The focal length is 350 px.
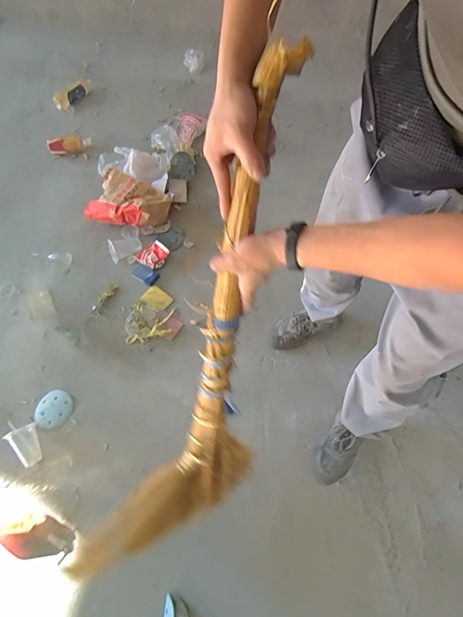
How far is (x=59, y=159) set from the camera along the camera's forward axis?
5.024 ft

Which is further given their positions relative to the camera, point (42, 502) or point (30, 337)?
point (30, 337)

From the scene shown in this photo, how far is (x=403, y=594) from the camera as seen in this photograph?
0.876 meters

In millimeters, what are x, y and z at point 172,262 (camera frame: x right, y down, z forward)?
(-221, -171, 1298)

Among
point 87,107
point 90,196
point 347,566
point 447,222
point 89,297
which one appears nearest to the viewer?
point 447,222

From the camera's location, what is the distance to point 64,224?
53.39 inches

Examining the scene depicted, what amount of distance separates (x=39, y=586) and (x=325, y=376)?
990mm

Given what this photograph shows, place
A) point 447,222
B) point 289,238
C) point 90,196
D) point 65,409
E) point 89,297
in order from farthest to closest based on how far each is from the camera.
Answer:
point 90,196 > point 89,297 > point 65,409 > point 289,238 > point 447,222

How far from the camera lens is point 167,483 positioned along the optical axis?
73.8 cm

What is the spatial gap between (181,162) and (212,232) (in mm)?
357

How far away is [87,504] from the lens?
965 mm

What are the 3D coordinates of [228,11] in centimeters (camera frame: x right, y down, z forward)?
(-0.3, -32.4, 37.8)

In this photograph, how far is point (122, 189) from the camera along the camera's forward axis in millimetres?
1327

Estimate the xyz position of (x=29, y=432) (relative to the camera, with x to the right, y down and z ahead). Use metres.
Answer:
(-0.596, 0.364, 1.019)

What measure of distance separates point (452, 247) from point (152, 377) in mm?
956

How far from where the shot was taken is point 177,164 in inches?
56.66

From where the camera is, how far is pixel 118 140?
163.0cm

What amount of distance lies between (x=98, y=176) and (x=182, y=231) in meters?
0.495

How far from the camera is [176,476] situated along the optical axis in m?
0.739

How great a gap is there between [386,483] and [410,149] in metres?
0.933

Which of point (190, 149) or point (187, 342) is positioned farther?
point (190, 149)

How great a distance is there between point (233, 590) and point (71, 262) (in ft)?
3.809

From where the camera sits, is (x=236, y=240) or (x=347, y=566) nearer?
(x=236, y=240)
